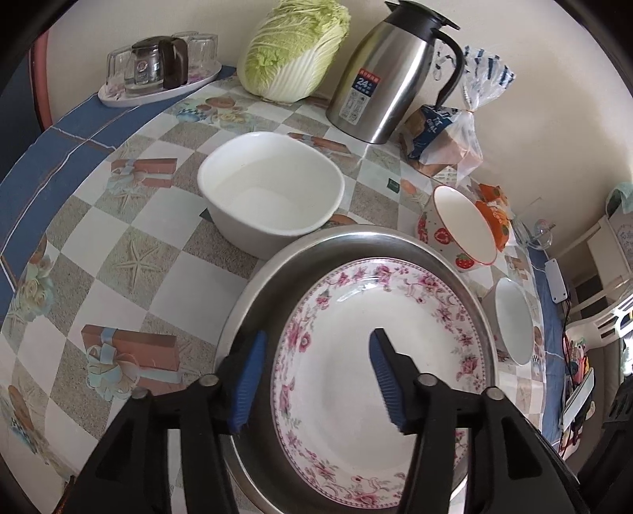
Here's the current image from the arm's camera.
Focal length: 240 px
Depth to the pale round bowl located at x=512, y=324, please. -> ~24.7 centimeters
what is distance of the strawberry bowl located at x=458, y=229 to the camera -> ~29.3 centimeters
Is the distance from the camera to the floral-rimmed plate located at x=343, y=362 greater than the distance to the steel thermos located at x=384, y=79? Answer yes or no. -> no
